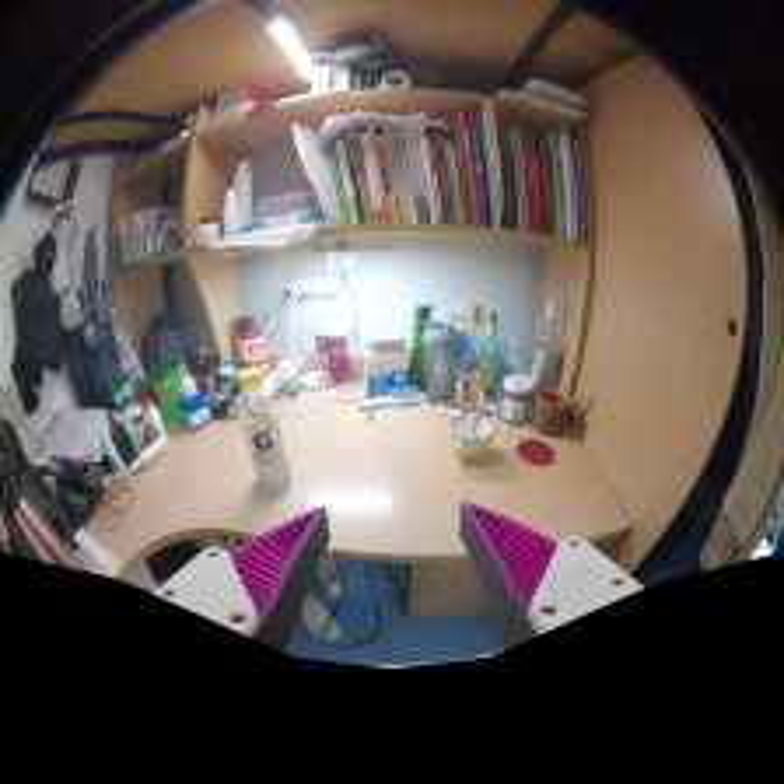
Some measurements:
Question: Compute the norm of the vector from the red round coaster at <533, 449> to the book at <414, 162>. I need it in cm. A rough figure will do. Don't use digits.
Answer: Seventy-one centimetres.

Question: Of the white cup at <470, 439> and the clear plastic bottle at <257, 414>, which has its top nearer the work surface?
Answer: The white cup.

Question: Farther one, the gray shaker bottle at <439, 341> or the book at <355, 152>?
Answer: The gray shaker bottle.

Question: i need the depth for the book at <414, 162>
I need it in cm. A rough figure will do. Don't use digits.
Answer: Fifty-four centimetres.

